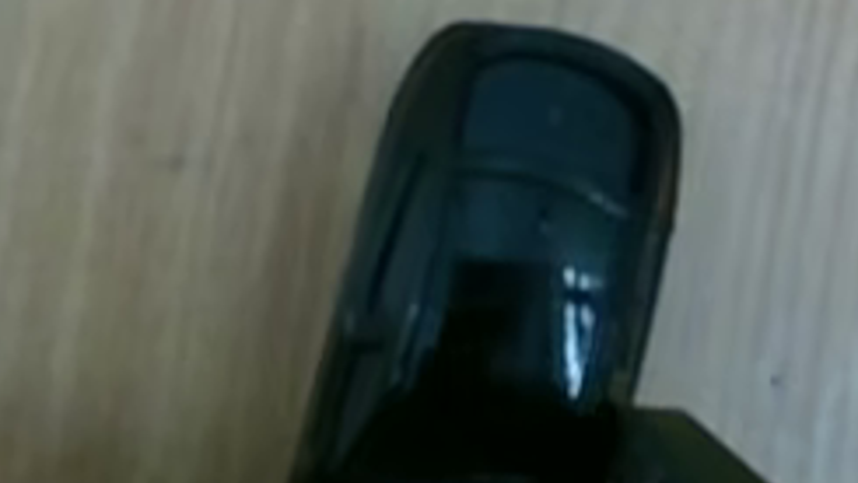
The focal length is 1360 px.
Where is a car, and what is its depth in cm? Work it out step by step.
Location: (478, 400)
Edges: (323, 365), (614, 442)
Size in the image = √((614 - 323)² + (442 - 365)²) = 301 px
Real size ≈ 2.6 cm
Distance from the camera = focal length × real size / size in the image = 1360 × 2.6 / 301 = 11.7 cm
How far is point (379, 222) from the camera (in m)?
0.12
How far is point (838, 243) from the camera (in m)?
0.14
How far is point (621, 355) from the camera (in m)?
0.12
